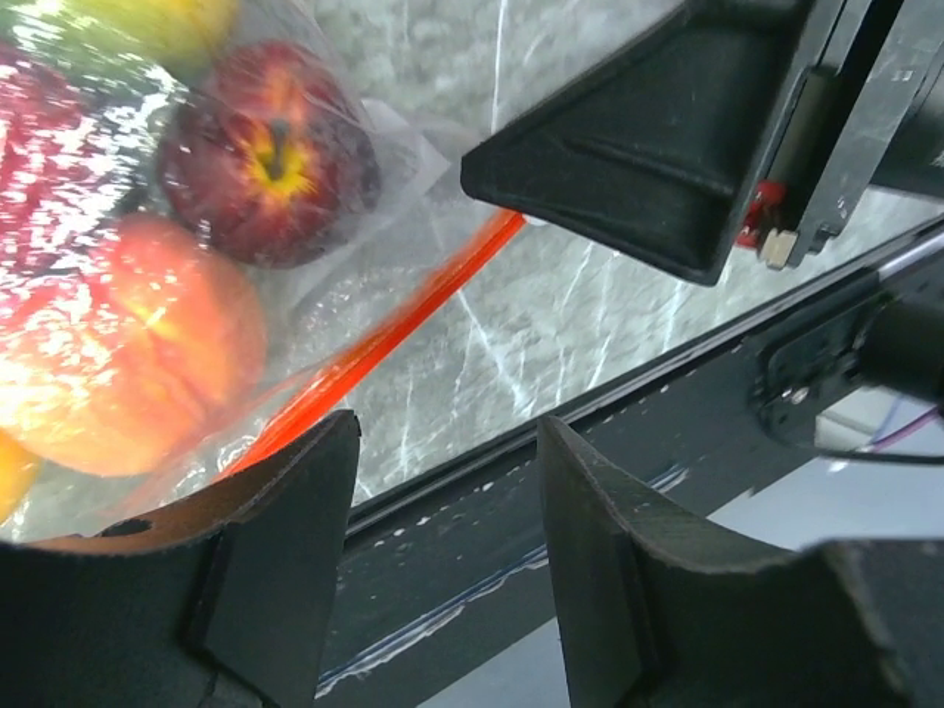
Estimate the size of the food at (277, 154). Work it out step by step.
Real size ≈ 5.6 cm
Edges: (207, 232), (338, 88)
Size in the image = √((338 - 207)² + (232 - 88)²) = 195 px
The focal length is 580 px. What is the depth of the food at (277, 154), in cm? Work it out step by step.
Depth = focal length × real size / size in the image = 580 × 5.6 / 195 = 16.7 cm
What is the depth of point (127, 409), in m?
0.155
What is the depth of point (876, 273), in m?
0.392
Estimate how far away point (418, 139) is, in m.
0.238
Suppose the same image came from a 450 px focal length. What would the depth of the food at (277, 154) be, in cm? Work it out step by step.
Depth = focal length × real size / size in the image = 450 × 5.6 / 195 = 12.9 cm
